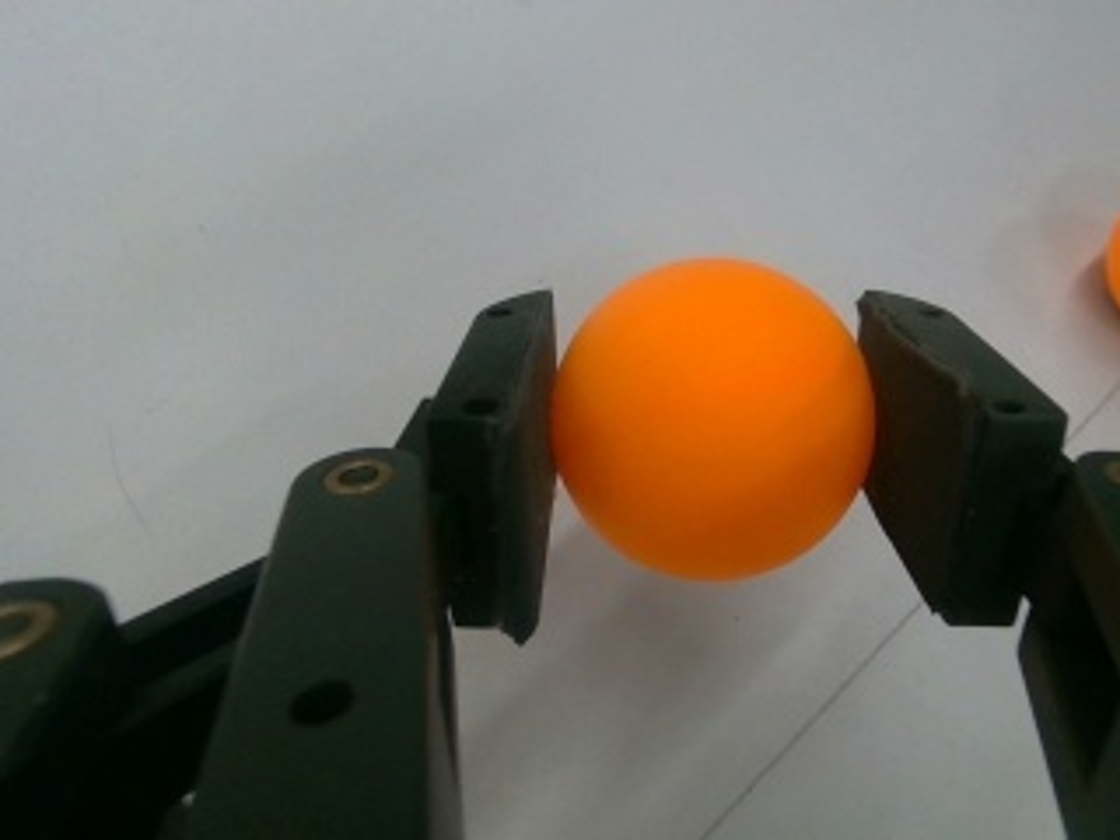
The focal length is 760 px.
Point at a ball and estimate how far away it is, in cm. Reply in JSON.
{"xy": [712, 418], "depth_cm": 8.5}
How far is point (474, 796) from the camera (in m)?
0.119
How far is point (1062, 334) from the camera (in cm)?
17.1
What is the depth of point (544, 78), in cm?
17.6
